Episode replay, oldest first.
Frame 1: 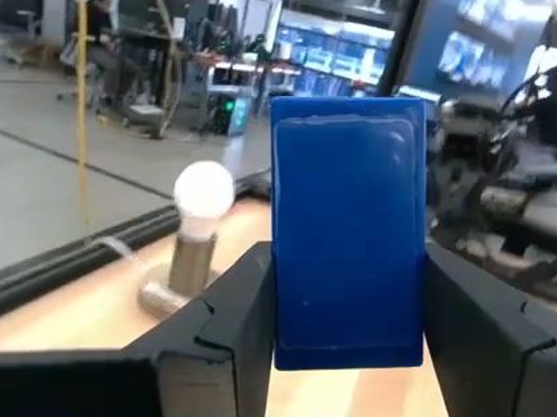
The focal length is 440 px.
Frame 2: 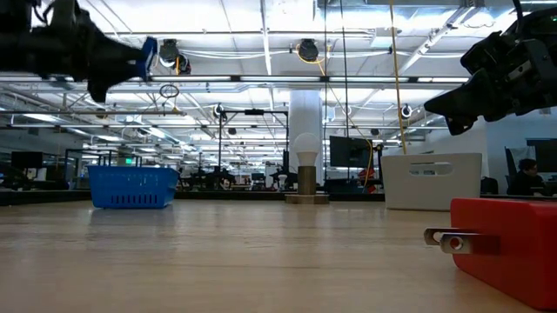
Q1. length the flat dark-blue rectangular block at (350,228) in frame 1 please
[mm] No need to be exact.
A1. 60 mm

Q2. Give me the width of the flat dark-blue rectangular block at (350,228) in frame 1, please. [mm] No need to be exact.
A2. 34 mm

